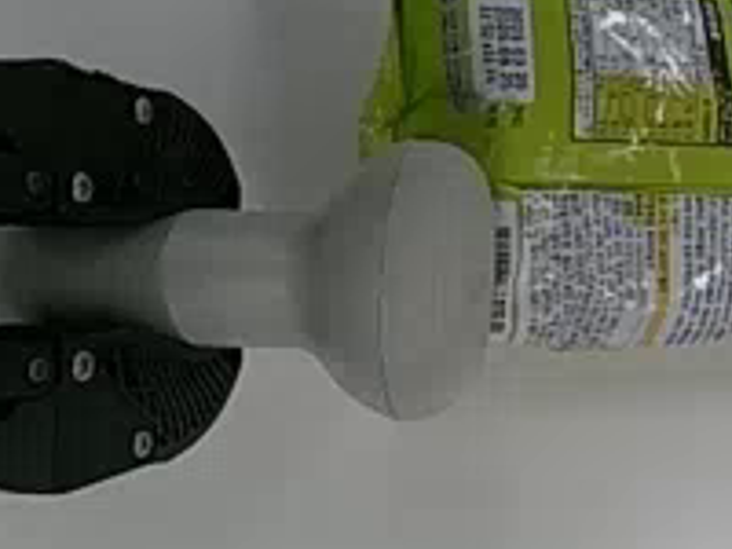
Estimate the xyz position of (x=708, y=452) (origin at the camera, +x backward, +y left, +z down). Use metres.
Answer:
(-0.314, -0.142, 0.074)

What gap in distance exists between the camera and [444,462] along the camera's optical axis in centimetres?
29.1

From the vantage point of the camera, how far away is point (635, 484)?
1.003 feet

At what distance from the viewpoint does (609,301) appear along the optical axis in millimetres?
259

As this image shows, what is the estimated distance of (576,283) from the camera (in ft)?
0.84

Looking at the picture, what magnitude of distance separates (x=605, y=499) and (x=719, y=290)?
0.10m

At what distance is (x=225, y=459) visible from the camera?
0.28 m

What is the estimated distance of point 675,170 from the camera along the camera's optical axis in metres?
0.26

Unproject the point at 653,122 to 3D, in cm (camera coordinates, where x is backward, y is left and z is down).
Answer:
(-25.9, -9.8, -5.2)

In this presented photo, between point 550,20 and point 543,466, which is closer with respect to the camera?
point 550,20

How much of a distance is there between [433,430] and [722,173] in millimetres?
139

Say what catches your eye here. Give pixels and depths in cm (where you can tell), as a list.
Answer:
- scanner [422,283]
- snack bag [653,166]: 26.2 cm

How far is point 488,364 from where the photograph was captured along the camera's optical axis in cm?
29.8

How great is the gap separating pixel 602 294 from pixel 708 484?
115 millimetres

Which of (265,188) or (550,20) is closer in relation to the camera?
(550,20)

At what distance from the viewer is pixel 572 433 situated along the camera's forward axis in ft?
0.99
